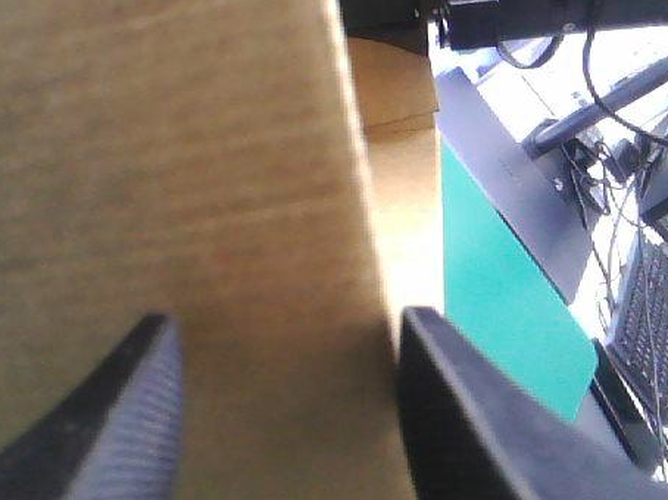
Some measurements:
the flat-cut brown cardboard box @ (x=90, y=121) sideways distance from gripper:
Left by 3.0 centimetres
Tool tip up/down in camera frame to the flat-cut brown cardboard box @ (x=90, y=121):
Up
